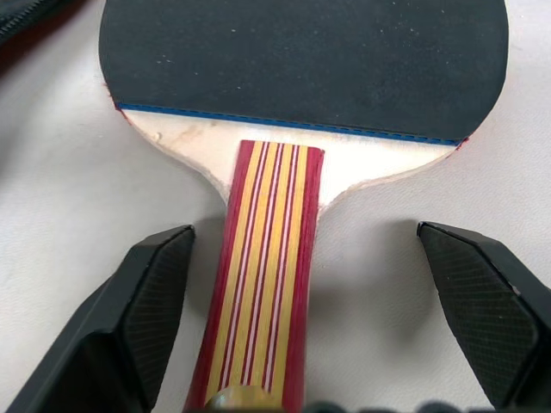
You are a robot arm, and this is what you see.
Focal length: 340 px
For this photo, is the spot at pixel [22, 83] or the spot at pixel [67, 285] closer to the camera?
spot at pixel [67, 285]
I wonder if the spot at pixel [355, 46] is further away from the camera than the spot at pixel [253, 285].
Yes.
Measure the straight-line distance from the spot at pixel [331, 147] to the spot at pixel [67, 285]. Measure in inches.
4
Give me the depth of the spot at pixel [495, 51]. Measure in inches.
5
